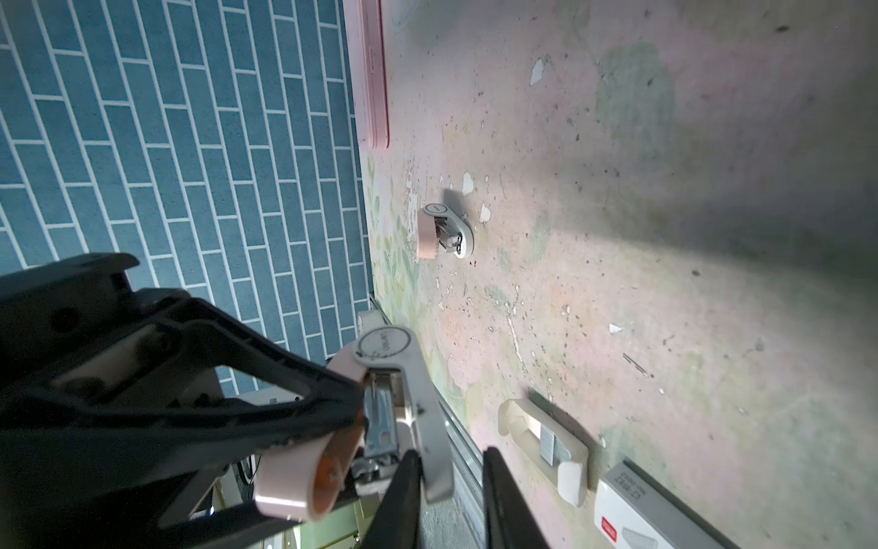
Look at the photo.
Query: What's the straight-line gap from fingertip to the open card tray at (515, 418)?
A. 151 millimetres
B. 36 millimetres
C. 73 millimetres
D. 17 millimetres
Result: A.
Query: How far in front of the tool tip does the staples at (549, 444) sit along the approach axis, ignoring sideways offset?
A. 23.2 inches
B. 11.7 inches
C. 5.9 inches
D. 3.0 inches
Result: D.
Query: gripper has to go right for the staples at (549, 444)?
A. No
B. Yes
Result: B.
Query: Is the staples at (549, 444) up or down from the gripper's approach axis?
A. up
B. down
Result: B.
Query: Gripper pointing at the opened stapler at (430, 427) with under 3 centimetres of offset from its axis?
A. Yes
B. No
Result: A.
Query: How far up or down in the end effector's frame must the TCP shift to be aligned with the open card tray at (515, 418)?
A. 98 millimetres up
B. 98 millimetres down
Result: B.
